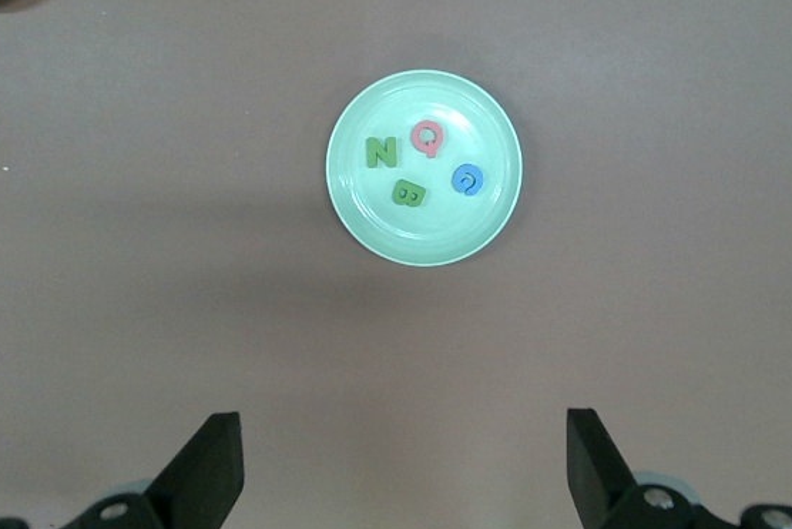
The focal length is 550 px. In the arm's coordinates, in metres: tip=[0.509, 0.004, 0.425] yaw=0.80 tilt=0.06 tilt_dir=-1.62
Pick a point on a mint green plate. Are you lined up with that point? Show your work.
Mint green plate: at (426, 196)
Where the gripper would land: (444, 213)
Gap right in the picture: about -0.019 m
Gap up in the picture: about 0.018 m
Picture right, in the arm's axes = (cos(yaw), sin(yaw)) = (cos(0.80), sin(0.80)) = (0.697, 0.717)
Picture up, in the arm's axes = (-sin(yaw), cos(yaw)) = (-0.717, 0.697)
Move = gap right * picture right + gap up * picture up = -0.019 * (0.697, 0.717) + 0.018 * (-0.717, 0.697) = (-0.026, -0.001) m
Goal = tip + move = (0.509, 0.004) + (-0.026, -0.001) = (0.483, 0.003) m
Length of the move = sqrt((-0.026)^2 + (-0.001)^2) = 0.026 m
Lined up (within 0.02 m)? 0.026 >= 0.02, so no
